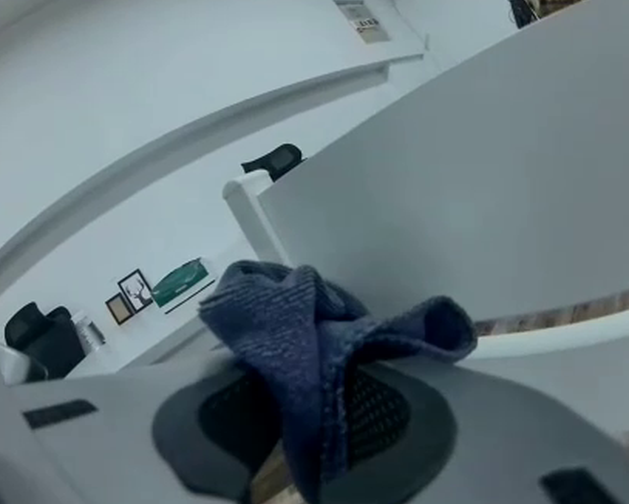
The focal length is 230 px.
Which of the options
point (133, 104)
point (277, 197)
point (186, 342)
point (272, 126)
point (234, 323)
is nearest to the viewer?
point (234, 323)

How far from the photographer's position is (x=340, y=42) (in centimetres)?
142.6

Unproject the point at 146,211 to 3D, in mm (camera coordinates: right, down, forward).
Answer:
(-936, -209, 1131)

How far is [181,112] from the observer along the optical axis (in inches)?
41.08

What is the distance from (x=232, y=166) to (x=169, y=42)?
0.904 meters

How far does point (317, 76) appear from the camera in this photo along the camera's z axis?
1.355 metres

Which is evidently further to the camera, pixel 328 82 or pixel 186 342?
pixel 328 82

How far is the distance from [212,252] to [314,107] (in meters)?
1.218

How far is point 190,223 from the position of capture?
4.045ft

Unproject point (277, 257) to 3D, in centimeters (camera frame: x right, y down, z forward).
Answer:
(-2.2, 0.3, 13.9)

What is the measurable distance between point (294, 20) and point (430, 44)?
1472 mm

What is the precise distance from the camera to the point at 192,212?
1.232 m

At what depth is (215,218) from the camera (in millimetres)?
1286

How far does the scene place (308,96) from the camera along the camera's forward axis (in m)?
1.483

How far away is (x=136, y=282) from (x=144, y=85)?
109.6 cm

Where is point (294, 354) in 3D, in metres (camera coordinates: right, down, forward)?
(-0.007, 0.035, 0.077)

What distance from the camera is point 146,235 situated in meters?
1.139

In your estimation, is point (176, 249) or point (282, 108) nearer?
point (176, 249)

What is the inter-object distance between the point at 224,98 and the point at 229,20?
0.662 m

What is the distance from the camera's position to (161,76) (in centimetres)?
97.5

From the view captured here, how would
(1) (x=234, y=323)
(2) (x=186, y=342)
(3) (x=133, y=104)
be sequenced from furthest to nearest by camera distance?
(3) (x=133, y=104) → (2) (x=186, y=342) → (1) (x=234, y=323)

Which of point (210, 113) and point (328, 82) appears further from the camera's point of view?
point (328, 82)

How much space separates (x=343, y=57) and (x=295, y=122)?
690 millimetres
